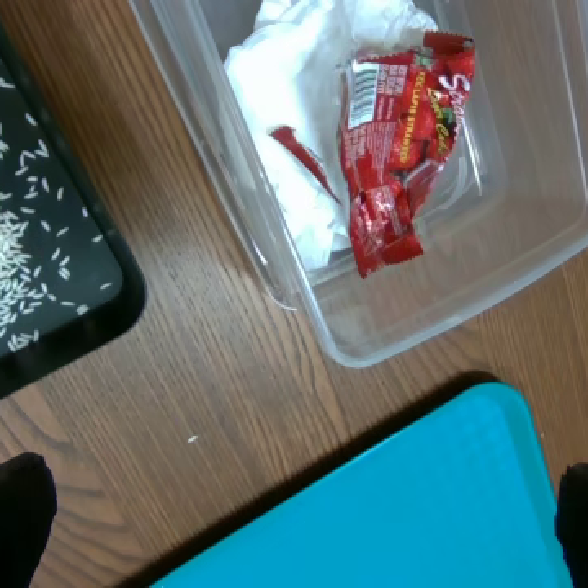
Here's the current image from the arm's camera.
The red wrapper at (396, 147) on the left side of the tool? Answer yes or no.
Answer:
no
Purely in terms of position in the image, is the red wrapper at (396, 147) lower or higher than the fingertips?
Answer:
higher
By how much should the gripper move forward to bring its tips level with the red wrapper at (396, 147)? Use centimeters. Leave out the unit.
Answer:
21.9
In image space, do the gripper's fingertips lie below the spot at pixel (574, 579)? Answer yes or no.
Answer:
no
